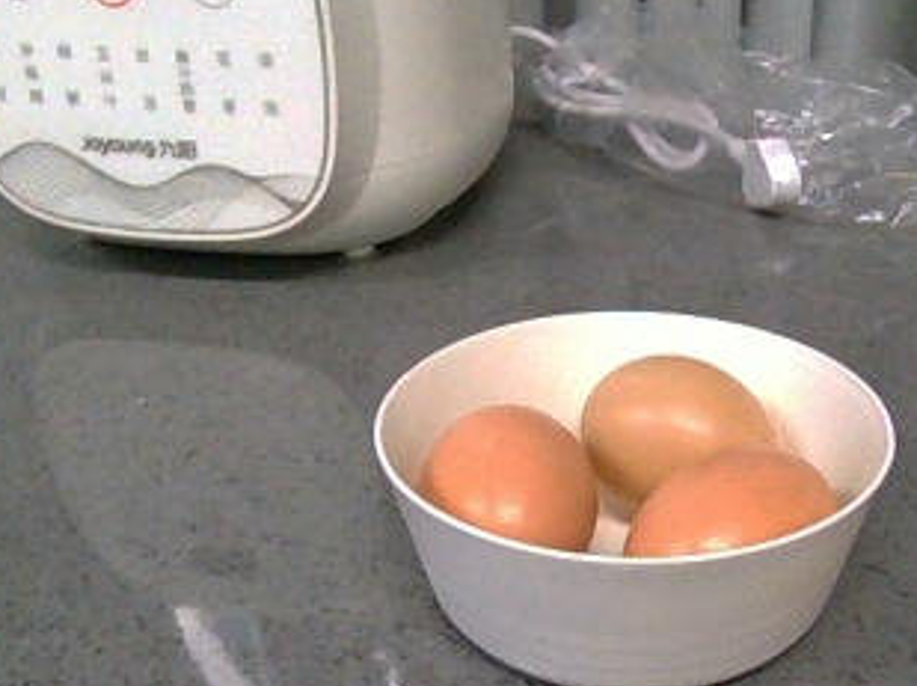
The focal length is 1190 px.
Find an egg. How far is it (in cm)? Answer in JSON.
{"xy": [508, 467], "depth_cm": 26.7}
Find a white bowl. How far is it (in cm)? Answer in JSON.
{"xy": [600, 622], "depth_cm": 23.8}
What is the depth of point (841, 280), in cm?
48.2
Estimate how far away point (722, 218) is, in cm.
54.4
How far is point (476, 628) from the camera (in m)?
0.259
